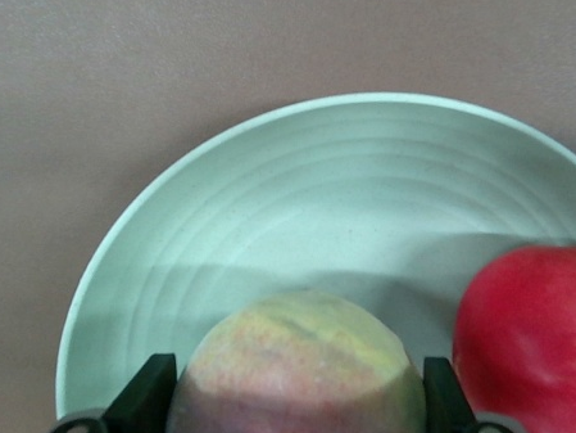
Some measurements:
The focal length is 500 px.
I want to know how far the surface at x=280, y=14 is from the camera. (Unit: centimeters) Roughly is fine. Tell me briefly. Looks like 18 cm.
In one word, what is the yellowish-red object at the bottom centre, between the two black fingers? Mango
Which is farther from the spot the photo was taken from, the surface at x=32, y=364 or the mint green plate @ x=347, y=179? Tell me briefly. I think the surface at x=32, y=364.
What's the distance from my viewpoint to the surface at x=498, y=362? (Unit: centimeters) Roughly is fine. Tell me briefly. It's roughly 15 cm from the lens.
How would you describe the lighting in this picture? The lighting is soft and somewhat dim, with shadows falling across the lower part of the scene.
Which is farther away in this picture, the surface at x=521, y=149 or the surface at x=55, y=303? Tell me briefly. It would be the surface at x=55, y=303.
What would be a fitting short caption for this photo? Gripper reaching for fruit
